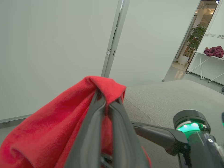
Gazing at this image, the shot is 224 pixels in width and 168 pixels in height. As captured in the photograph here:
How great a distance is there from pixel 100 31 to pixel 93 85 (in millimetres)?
646

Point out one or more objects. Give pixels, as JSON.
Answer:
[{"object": "potted plant", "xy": [196, 37]}]

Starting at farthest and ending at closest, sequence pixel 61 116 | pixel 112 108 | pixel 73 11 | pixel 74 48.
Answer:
pixel 74 48
pixel 73 11
pixel 61 116
pixel 112 108

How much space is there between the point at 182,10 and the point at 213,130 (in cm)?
107.2

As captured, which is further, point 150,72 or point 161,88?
point 150,72

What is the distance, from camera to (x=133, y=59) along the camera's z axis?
0.957m

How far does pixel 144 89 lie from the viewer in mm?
667

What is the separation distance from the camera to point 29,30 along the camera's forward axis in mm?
439

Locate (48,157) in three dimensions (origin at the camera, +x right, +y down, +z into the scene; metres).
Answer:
(-0.046, 0.053, 0.079)

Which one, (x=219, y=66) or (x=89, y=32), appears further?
(x=219, y=66)

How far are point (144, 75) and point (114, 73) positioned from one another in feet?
1.350

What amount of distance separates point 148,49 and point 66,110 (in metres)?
1.039

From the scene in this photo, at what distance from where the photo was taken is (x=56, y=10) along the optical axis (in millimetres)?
465

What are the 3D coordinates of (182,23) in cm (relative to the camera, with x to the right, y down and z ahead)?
(71.3, -61.4, 116.2)

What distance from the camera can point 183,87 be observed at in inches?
34.12

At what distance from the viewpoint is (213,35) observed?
329.9cm

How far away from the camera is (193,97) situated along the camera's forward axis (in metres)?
0.728

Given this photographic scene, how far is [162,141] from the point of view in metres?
0.135
